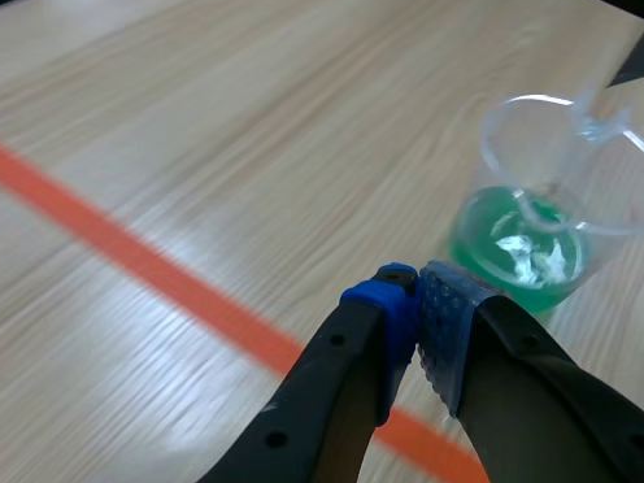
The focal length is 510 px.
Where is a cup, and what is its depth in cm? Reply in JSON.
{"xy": [557, 230], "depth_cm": 22.9}
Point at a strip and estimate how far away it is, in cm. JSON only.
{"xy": [407, 436], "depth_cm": 23.4}
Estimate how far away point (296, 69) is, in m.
0.387
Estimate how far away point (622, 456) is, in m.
0.064
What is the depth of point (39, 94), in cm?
32.7
